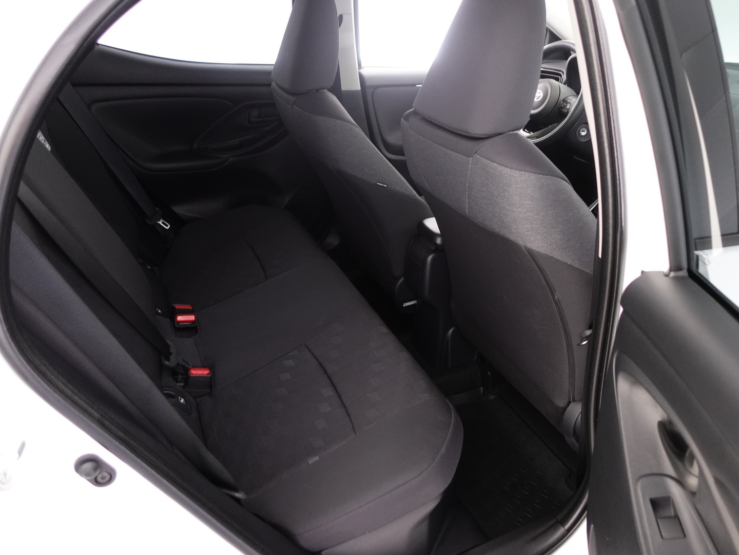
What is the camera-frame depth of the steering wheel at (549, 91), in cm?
191.4
